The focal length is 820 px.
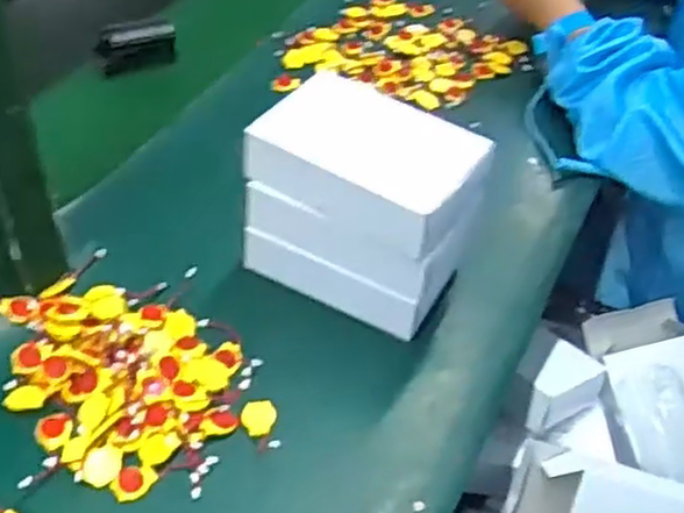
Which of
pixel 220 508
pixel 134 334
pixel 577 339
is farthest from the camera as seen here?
pixel 577 339

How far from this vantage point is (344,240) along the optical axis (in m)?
0.547

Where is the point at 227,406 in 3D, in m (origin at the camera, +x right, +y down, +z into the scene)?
(-0.072, 0.095, 0.517)

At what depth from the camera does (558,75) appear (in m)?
0.795

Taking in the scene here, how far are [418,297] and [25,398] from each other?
257 mm

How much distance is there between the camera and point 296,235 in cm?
56.4

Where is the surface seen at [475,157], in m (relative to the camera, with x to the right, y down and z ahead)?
(0.085, -0.063, 0.532)

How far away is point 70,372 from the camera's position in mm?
517

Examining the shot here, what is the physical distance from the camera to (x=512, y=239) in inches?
26.43

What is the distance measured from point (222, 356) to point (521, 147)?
369 mm

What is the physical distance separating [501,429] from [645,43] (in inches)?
14.61

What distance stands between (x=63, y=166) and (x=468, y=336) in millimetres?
460

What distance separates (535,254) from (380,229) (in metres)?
0.189

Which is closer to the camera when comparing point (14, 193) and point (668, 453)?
point (14, 193)

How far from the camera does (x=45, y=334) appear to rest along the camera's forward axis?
53.5 centimetres

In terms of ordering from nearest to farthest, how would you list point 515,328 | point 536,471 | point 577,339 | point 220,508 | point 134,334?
point 220,508 → point 134,334 → point 515,328 → point 536,471 → point 577,339

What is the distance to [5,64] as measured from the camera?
474mm

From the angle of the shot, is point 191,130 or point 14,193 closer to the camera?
point 14,193

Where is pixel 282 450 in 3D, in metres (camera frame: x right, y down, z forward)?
(-0.037, 0.120, 0.507)

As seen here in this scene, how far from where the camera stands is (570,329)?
2.586 ft

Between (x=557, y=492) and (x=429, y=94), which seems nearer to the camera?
(x=557, y=492)

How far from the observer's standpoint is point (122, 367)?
1.694ft

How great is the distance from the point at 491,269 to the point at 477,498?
0.203 m
